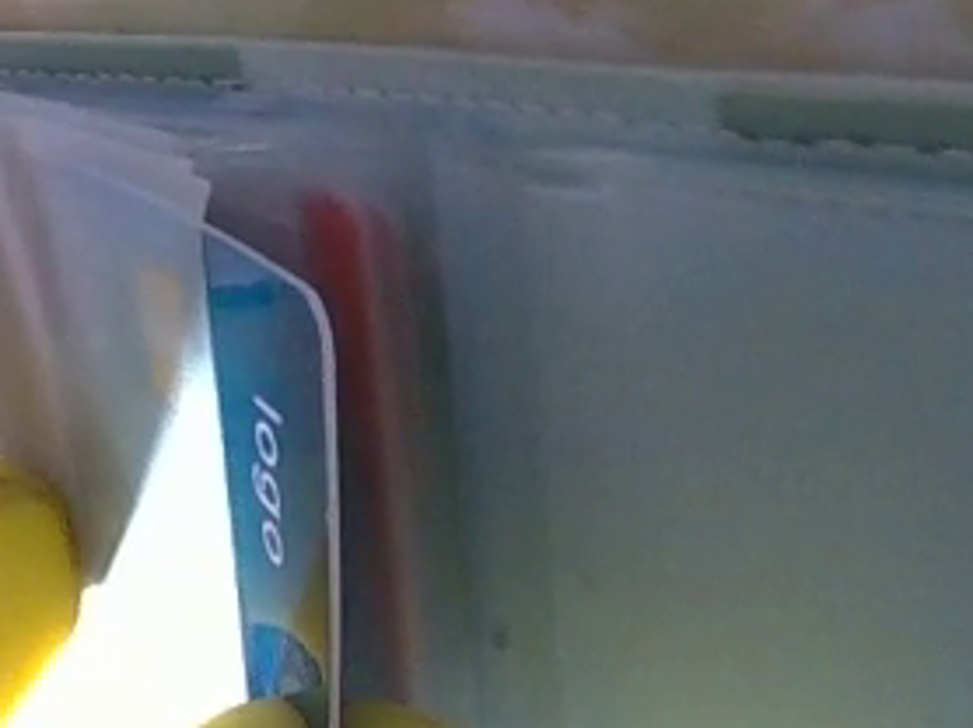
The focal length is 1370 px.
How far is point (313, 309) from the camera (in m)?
0.093
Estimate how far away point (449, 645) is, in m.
0.106
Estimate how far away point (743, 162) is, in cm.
8.0
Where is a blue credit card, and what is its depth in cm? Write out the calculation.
Position in the image: (267, 316)
Opposite edges: (261, 255), (304, 687)
Span in the image = sqrt((304 - 261)^2 + (687 - 255)^2) = 434 px
True span ≈ 3.1 cm
Depth = focal length * true span / span in the image = 1370 * 3.1 / 434 = 9.8 cm
